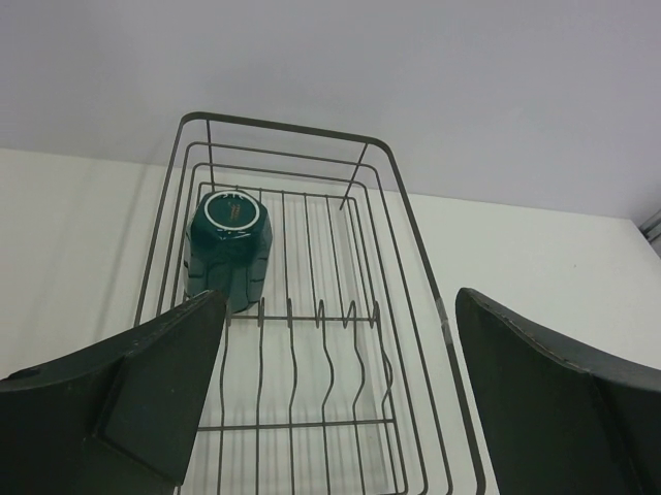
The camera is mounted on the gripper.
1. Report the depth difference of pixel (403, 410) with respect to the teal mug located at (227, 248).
7.6 cm
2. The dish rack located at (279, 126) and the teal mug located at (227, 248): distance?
20.7 cm
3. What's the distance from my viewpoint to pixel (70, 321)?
38.8 cm
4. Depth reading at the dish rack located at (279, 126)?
48.6 cm
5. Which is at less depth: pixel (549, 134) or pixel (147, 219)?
Pixel (147, 219)
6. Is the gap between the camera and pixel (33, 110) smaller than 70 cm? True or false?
True
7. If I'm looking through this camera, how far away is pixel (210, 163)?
50.6 cm
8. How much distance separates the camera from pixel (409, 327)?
48.4 cm
